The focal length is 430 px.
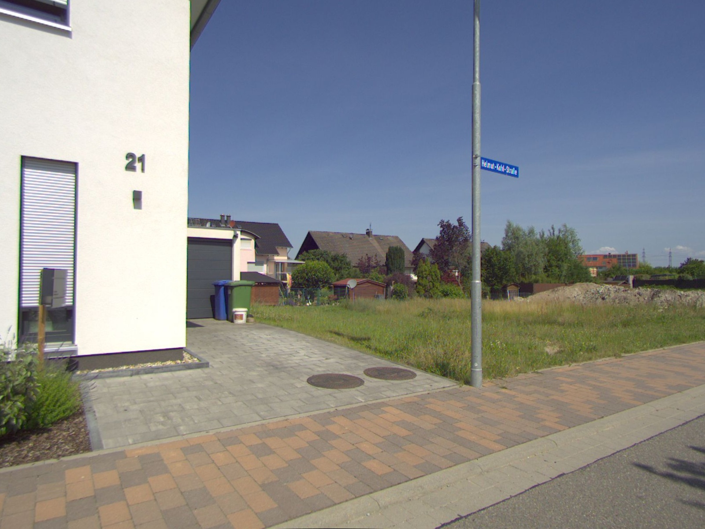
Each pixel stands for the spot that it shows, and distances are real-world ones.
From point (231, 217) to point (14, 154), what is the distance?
54.7 m

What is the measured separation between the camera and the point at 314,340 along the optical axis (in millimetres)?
8131

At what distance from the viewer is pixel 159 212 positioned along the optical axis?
5946 mm

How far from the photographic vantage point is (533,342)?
8.73 meters

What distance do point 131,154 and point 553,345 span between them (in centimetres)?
814

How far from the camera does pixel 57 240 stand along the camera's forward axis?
5.35 m

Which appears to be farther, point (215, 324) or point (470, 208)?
point (215, 324)

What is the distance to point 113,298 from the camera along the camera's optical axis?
18.4 ft

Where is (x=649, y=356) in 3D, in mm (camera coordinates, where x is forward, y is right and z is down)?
(7959, 5276, 1575)

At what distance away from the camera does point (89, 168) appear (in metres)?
5.46

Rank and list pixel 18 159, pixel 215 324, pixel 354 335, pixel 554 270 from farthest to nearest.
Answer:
pixel 554 270, pixel 215 324, pixel 354 335, pixel 18 159

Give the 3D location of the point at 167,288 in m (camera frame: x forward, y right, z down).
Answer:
(6.00, -2.61, 0.32)

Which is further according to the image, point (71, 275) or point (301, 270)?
point (301, 270)

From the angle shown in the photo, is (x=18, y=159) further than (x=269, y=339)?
No

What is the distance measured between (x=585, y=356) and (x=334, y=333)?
4678 mm

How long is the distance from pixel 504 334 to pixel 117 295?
7664mm

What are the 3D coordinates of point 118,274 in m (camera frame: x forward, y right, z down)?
(5.62, -3.11, 0.13)

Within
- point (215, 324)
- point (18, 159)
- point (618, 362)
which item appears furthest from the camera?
point (215, 324)

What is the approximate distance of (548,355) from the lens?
24.6 ft

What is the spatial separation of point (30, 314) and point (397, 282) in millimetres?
37230

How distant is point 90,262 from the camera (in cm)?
545

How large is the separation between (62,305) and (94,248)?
0.78 m

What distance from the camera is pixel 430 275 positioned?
44372 mm
